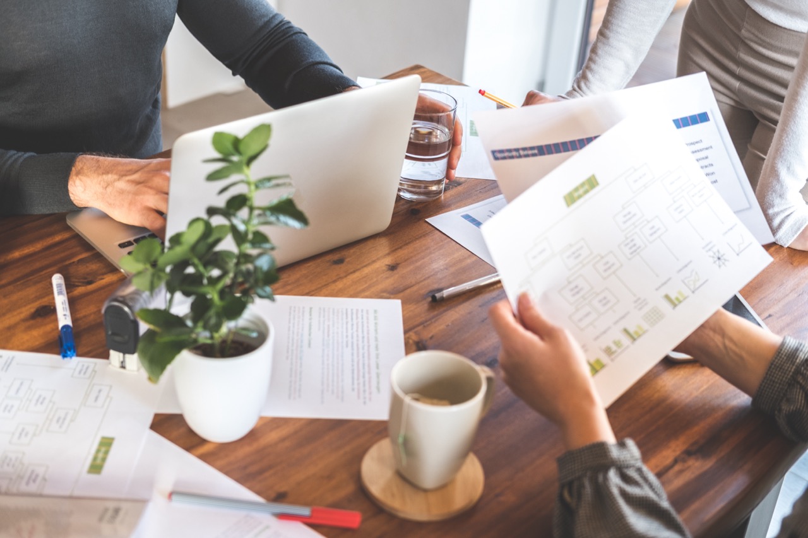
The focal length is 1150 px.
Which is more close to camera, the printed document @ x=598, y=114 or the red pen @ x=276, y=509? red pen
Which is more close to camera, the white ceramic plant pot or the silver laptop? white ceramic plant pot
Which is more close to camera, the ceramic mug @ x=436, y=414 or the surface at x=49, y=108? ceramic mug @ x=436, y=414
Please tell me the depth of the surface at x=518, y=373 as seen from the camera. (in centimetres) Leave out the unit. 97.9
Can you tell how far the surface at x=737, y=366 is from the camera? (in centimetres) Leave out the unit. 106.9
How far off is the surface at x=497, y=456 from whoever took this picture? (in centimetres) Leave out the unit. 98.5
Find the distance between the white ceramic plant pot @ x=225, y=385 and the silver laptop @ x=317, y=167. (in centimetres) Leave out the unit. 28.0
